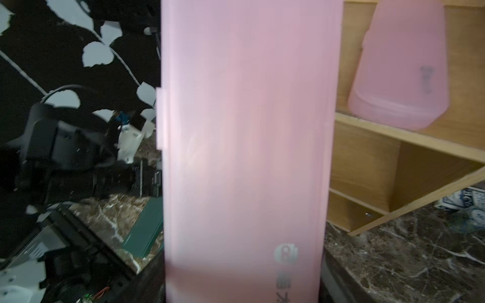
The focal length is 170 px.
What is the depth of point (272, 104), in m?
0.06
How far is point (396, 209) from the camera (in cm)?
24.7
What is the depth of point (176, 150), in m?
0.06
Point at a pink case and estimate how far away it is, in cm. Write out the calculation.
Location: (246, 97)
Edge pixels: (158, 146), (330, 155)
Apparent size = sqrt((330 - 158)^2 + (155 - 146)^2) = 172 px
Actual size ≈ 6.5 cm
Distance = focal length * actual size / apparent size = 170 * 6.5 / 172 = 6.4 cm
